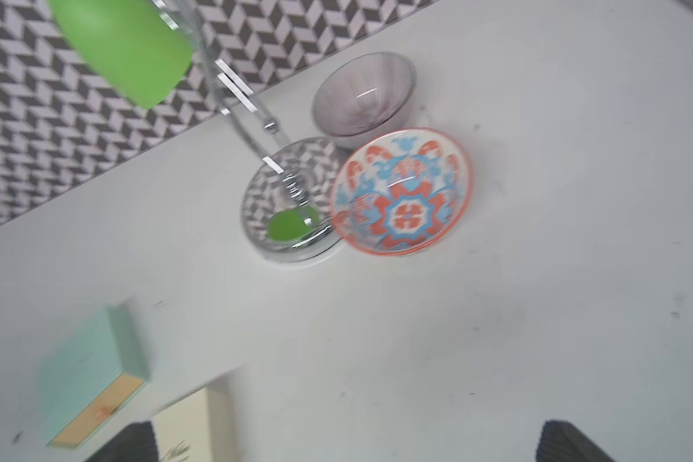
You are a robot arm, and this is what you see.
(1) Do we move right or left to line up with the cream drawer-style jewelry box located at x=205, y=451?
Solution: Left
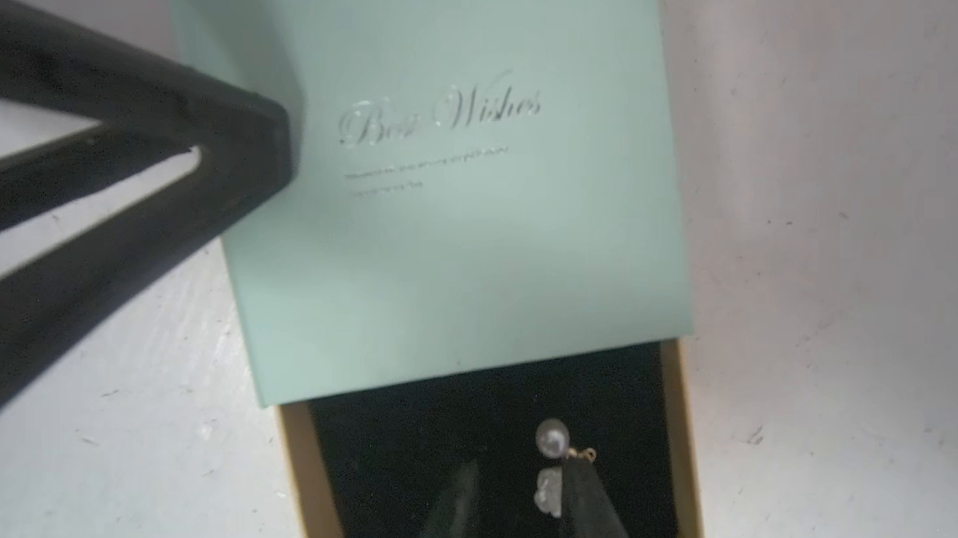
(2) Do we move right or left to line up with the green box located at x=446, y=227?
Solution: Left
